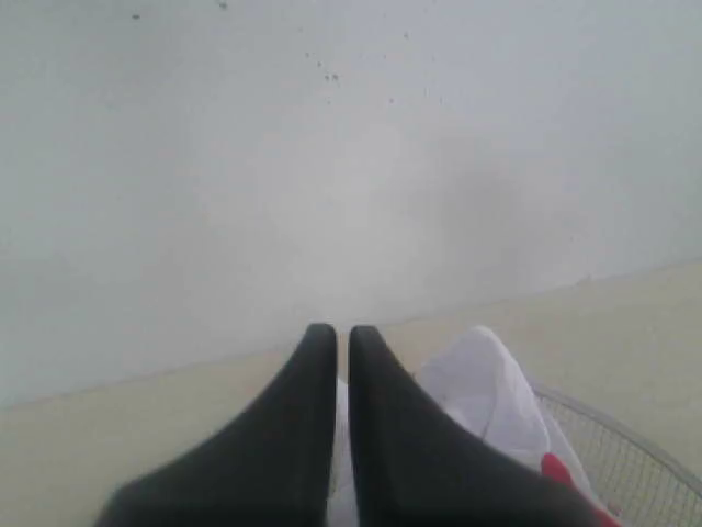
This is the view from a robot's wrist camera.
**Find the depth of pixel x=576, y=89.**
62.9 centimeters

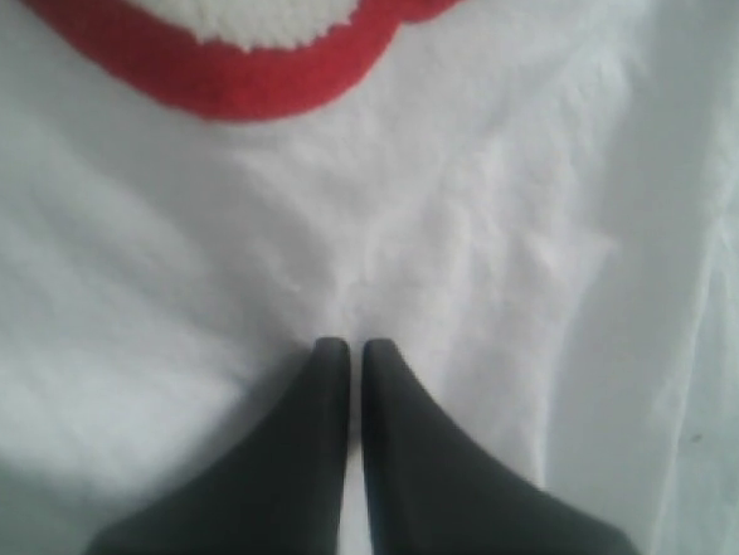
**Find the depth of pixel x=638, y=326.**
19.3 centimeters

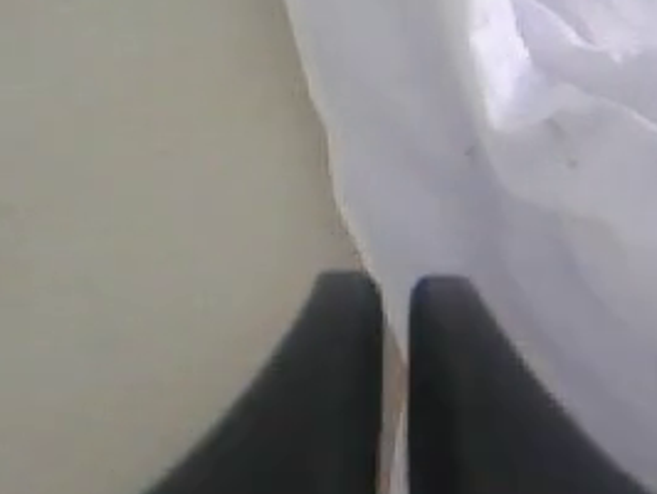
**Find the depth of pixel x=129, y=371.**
27.6 centimeters

